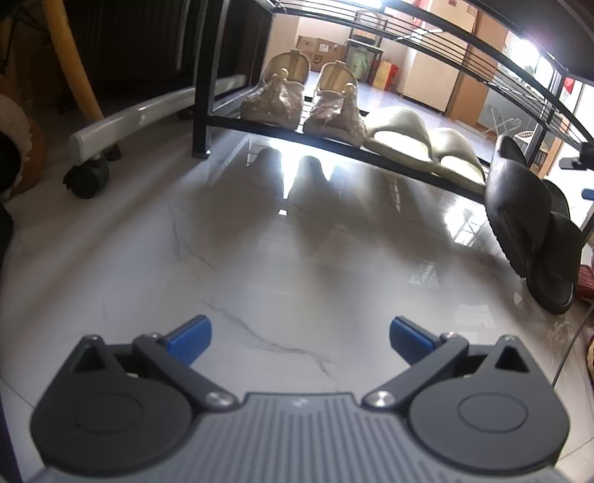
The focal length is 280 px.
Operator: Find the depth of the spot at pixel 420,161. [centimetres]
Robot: The depth is 30.9cm.
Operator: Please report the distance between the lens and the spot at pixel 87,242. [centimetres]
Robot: Close to 19.2cm.
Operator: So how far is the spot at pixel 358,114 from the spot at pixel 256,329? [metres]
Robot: Roughly 0.245m.
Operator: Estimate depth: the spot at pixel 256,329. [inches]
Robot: 7.0in, roughly.
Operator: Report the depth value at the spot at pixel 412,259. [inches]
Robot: 10.6in.
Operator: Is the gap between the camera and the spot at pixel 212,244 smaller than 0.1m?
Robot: no
